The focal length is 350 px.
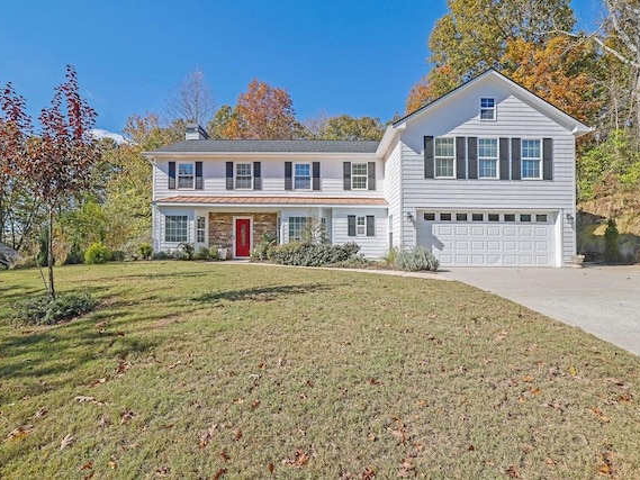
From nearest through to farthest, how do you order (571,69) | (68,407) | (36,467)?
(36,467), (68,407), (571,69)

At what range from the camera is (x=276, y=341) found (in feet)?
14.7

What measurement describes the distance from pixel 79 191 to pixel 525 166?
14769 mm

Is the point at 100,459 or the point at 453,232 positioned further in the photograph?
the point at 453,232

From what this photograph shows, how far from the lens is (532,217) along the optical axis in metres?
14.0

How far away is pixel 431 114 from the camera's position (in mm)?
14068

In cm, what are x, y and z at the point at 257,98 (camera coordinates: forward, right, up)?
(2904, -511, 1155)

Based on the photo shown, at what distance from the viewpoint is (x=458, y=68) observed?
23.7 metres

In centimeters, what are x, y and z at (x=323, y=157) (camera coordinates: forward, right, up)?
(1758, 18, 407)

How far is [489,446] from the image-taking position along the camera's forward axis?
106 inches

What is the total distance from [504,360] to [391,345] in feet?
4.14

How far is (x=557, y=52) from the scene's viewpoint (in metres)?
20.4

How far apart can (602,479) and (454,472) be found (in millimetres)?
972

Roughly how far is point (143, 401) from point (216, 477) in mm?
1250

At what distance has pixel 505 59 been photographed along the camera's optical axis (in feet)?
72.0

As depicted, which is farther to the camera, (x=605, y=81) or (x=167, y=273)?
(x=605, y=81)

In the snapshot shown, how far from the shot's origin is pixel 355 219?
54.0ft

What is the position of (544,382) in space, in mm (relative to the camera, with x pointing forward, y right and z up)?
(3486, 2250, -1427)

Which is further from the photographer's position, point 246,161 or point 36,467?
point 246,161

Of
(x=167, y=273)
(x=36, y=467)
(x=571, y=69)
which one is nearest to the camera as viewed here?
(x=36, y=467)

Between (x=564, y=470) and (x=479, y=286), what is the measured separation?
6757 mm

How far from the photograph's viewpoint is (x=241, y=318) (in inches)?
211

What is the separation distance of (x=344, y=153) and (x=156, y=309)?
43.4 feet
